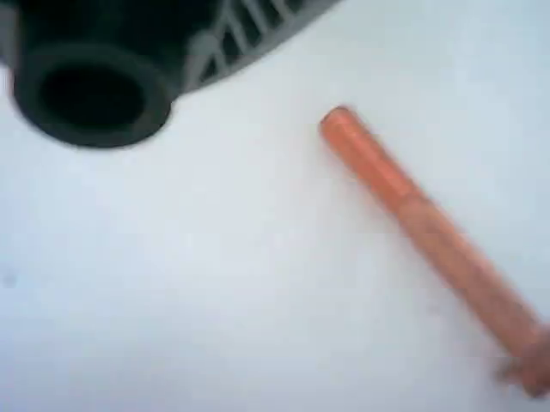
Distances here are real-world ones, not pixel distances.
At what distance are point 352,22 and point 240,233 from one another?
0.12m

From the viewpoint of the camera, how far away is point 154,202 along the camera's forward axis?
0.21 meters

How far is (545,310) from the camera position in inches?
8.80

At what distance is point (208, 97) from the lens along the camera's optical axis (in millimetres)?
194

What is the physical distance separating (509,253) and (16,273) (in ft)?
0.92

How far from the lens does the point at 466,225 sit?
8.20 inches

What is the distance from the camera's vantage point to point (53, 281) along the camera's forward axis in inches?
9.21

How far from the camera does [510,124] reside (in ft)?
0.62

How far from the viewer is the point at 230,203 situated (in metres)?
0.21

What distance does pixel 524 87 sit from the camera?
18.4 centimetres

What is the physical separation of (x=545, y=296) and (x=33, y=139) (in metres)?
0.29

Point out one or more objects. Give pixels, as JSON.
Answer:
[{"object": "black sleeve", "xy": [90, 95]}]

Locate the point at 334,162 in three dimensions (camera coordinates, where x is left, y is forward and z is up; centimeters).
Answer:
(-3.4, 20.2, 1.9)

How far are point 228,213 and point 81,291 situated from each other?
104 mm

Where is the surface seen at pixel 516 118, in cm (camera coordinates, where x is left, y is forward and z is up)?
(-11.9, 18.9, 3.9)
